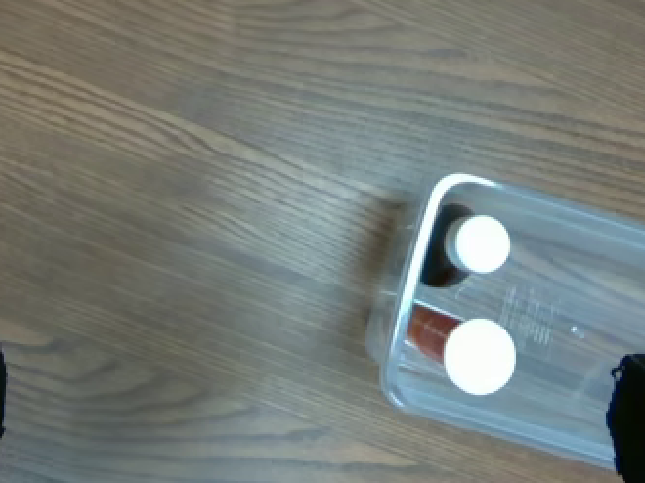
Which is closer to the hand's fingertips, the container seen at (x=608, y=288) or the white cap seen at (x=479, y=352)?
the white cap

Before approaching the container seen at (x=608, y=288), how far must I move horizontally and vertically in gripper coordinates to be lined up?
21.8 cm right and 21.6 cm down

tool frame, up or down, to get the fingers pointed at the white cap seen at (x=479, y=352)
down

